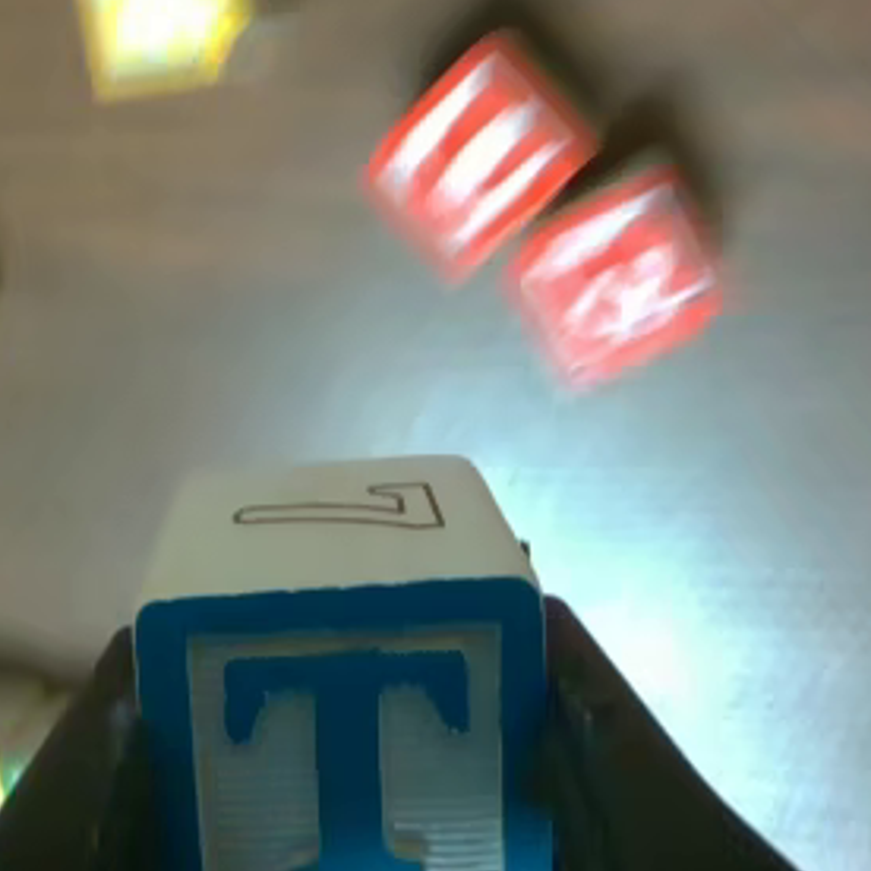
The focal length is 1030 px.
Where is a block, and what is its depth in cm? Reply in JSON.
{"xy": [342, 601], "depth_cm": 8.0}
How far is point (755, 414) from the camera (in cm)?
22.0
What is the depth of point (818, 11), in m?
0.193
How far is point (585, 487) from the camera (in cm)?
23.7
